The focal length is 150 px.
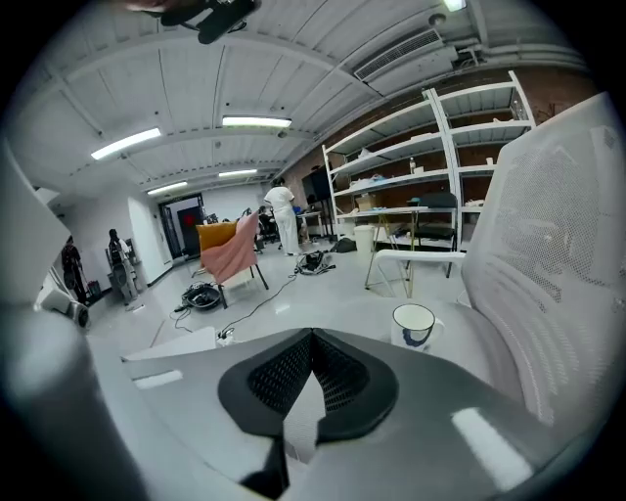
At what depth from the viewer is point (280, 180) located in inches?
102.15

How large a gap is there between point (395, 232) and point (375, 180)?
81.9 centimetres

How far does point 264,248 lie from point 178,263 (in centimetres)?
351.1

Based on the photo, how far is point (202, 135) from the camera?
1.941 metres

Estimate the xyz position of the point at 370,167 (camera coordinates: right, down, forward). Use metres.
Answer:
(1.040, -1.575, 2.383)

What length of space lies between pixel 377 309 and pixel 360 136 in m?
2.535

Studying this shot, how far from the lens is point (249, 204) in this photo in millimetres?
5424

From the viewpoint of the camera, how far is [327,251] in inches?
83.27

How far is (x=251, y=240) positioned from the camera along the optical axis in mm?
1499

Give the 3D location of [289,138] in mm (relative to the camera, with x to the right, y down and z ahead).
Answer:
(-640, -3064, 3313)

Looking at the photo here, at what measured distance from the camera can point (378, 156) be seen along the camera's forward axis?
5.798ft

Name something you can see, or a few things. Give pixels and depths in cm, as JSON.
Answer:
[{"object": "mug", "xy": [414, 326], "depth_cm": 21.8}]

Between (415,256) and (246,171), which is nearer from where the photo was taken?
(415,256)

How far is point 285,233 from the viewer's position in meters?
2.727

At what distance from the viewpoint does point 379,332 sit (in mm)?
327

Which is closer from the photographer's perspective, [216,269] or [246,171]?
[216,269]

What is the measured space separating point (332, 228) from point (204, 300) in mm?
2918

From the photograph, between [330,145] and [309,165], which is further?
[309,165]
